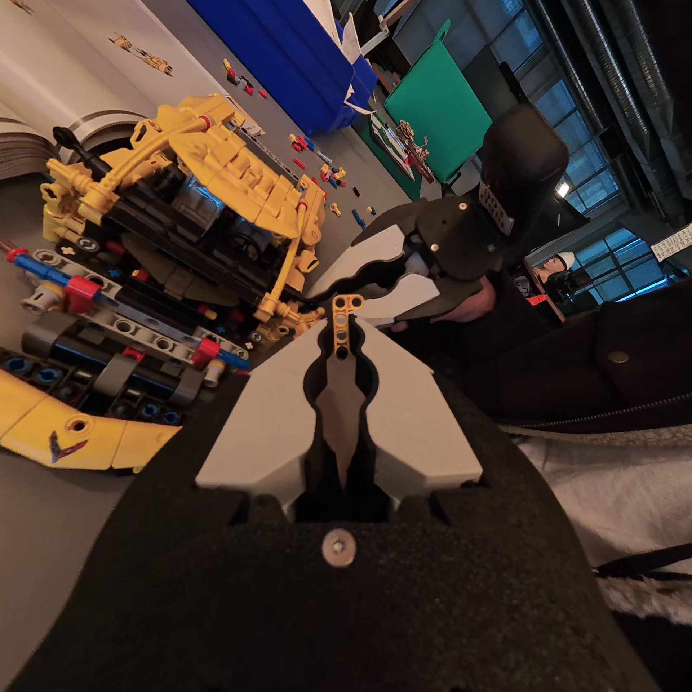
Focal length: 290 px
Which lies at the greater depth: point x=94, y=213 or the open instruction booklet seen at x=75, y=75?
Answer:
the open instruction booklet seen at x=75, y=75
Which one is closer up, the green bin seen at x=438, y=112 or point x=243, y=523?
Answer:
point x=243, y=523
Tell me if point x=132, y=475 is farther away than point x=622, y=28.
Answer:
nope
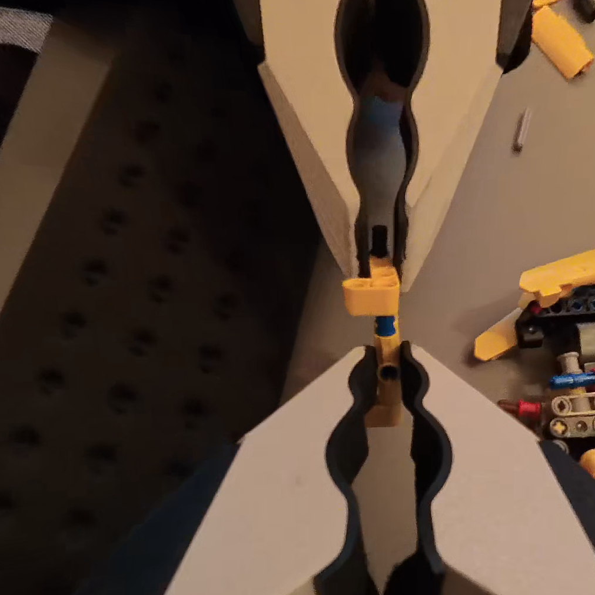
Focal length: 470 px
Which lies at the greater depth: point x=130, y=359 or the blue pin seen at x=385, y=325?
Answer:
point x=130, y=359
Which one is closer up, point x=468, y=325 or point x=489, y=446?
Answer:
point x=489, y=446
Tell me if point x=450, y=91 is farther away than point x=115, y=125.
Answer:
nope
